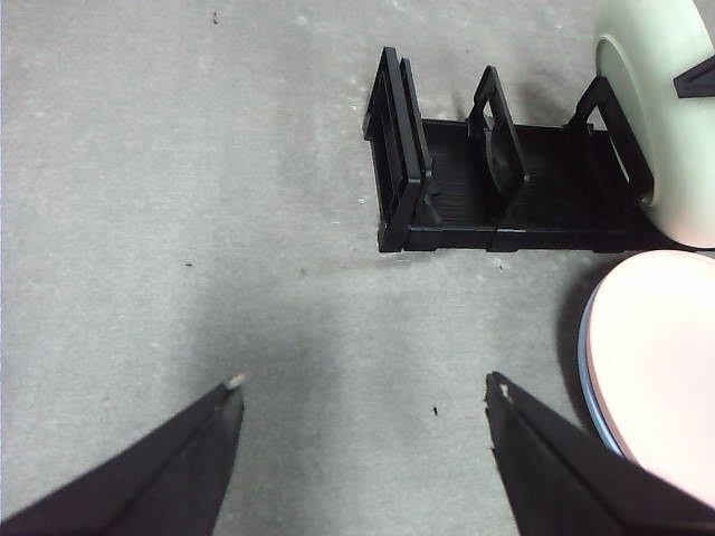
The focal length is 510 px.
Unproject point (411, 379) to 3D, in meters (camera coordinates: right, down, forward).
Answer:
(0.028, 0.069, 0.317)

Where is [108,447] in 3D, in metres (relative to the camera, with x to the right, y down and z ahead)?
(-0.135, 0.094, 0.268)

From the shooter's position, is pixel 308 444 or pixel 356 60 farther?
pixel 356 60

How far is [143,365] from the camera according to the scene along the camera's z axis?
29.1cm

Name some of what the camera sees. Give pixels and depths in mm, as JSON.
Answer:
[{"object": "pink plate", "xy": [658, 359], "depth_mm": 358}, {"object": "green plate", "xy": [654, 102], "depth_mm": 292}]

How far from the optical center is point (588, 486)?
0.076 meters

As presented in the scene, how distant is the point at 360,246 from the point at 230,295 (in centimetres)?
9.6

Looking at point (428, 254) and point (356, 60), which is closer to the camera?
point (428, 254)

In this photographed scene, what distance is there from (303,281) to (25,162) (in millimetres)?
205

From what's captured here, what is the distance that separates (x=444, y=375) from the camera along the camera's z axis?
1.056 feet

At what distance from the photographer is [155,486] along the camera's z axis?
0.082 meters

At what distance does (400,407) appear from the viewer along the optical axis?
30.7cm

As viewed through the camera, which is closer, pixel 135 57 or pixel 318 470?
pixel 318 470

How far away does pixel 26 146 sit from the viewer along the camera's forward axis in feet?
1.146

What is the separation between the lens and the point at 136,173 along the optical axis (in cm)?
35.5

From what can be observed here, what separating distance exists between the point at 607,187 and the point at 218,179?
0.965ft

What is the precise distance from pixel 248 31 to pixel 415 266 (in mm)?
266

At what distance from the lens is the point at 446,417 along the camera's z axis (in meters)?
0.309
